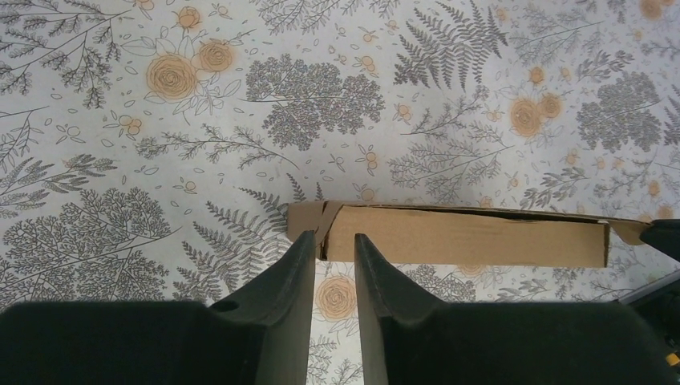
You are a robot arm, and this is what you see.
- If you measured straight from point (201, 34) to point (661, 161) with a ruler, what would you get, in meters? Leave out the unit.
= 0.569
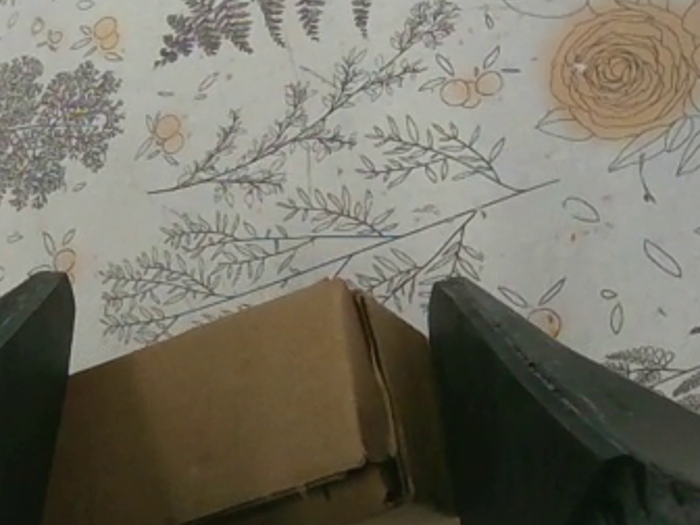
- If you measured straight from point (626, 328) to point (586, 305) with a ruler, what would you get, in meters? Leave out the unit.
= 0.011
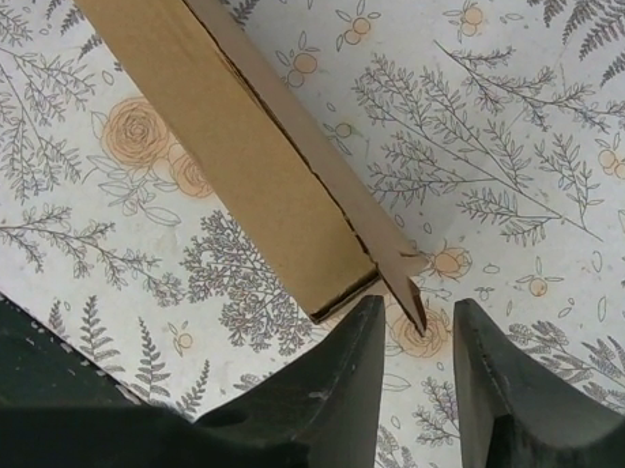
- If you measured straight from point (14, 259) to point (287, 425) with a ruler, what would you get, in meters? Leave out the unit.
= 0.321
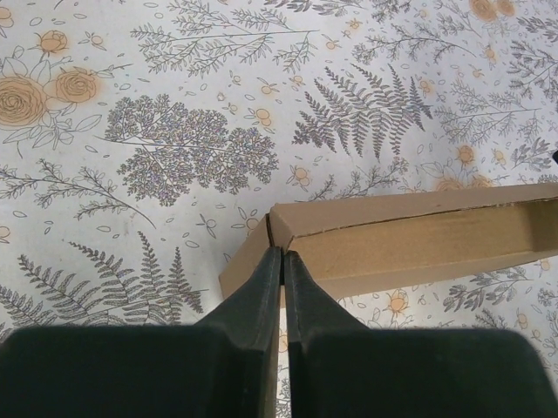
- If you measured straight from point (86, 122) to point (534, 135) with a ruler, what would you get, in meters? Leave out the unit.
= 0.450
